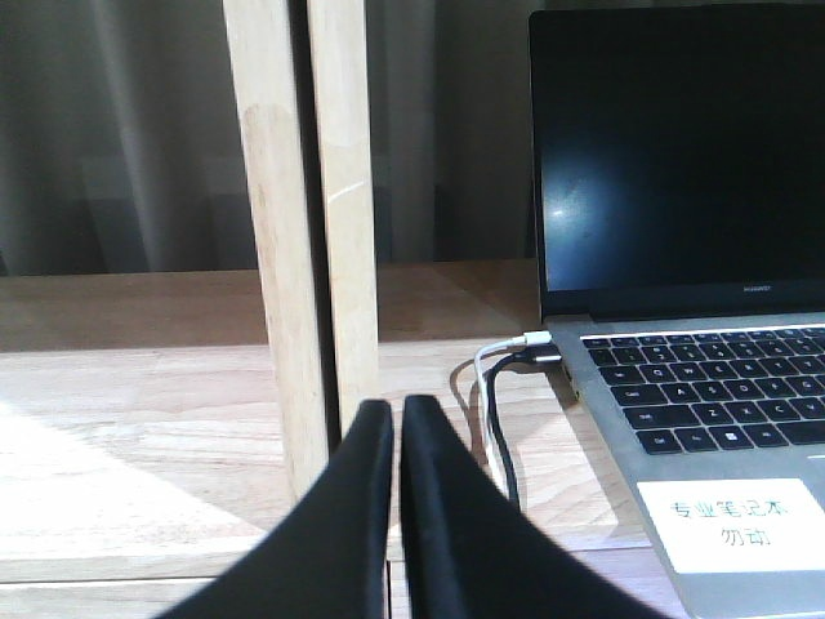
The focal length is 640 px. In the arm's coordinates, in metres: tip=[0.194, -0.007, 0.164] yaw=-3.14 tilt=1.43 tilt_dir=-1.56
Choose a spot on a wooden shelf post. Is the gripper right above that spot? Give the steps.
Wooden shelf post: at (303, 232)
Going straight down, the gripper lands: below the picture
Gap right in the picture ~ -0.034 m
Gap up in the picture ~ 0.120 m
Picture right, in the arm's axes = (cos(yaw), sin(yaw)) = (cos(-3.14), sin(-3.14)) = (-1.000, -0.002)
Picture up, in the arm's axes = (-sin(yaw), cos(yaw)) = (0.002, -1.000)
Move = gap right * picture right + gap up * picture up = -0.034 * (-1.000, -0.002) + 0.120 * (0.002, -1.000) = (0.034, -0.120) m
Target = tip + move = (0.194, -0.007) + (0.034, -0.120) = (0.228, -0.127) m
Distance to move = sqrt(0.034**2 + (-0.120)**2) = 0.125 m
Lined up (within 0.02 m)? 0.125 >= 0.02, so no
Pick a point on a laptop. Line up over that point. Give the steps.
Laptop: at (696, 258)
Going straight down, the gripper lands: below the picture
Gap right in the picture ~ 0.211 m
Gap up in the picture ~ 0.309 m
Picture right, in the arm's axes = (cos(yaw), sin(yaw)) = (cos(-3.14), sin(-3.14)) = (-1.000, -0.002)
Picture up, in the arm's axes = (-sin(yaw), cos(yaw)) = (0.002, -1.000)
Move = gap right * picture right + gap up * picture up = 0.211 * (-1.000, -0.002) + 0.309 * (0.002, -1.000) = (-0.210, -0.309) m
Target = tip + move = (0.194, -0.007) + (-0.210, -0.309) = (-0.016, -0.316) m
Distance to move = sqrt((-0.210)**2 + (-0.309)**2) = 0.374 m
Lined up already (within 0.02 m)? 0.374 >= 0.02, so no
